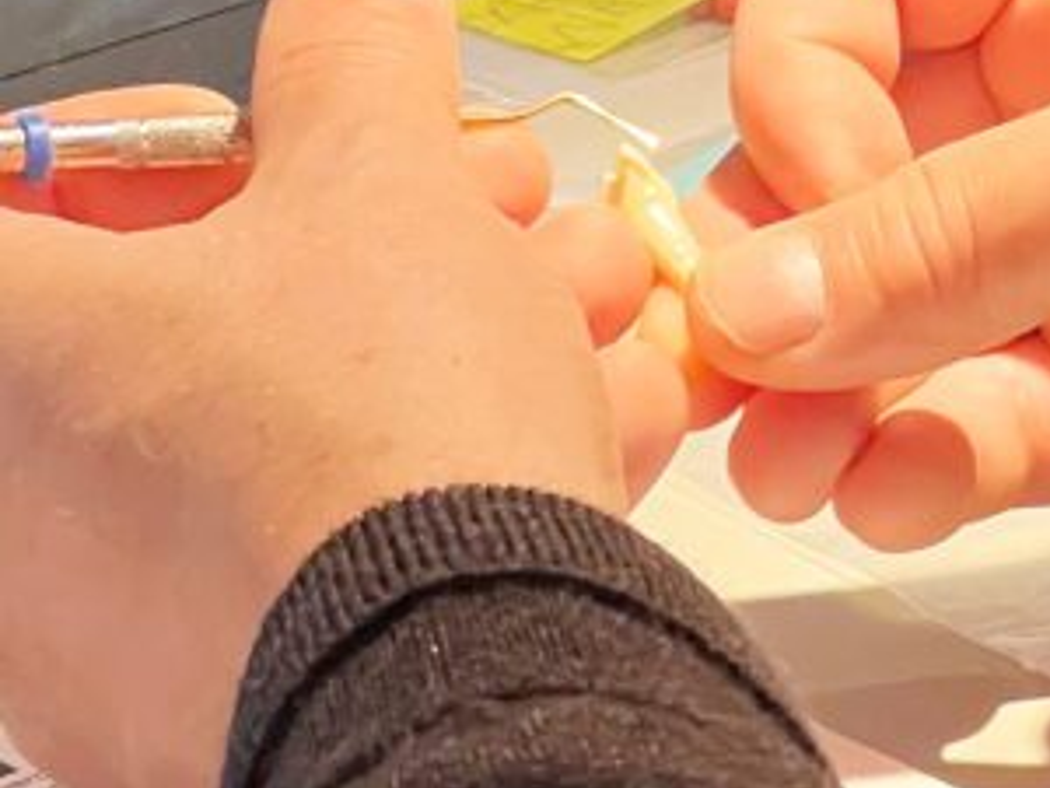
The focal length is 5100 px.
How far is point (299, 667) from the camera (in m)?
0.779
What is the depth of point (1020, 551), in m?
1.024
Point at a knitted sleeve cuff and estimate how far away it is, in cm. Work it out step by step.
Pixel: (453, 565)
Edges: (250, 656), (677, 565)
Apparent size = √((677 - 250)² + (656 - 565)²) = 437 px
Real size ≈ 6.7 cm
Distance from the camera = focal length · real size / apparent size = 5100 · 6.7 / 437 = 78.2 cm
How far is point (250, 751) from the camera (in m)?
0.778
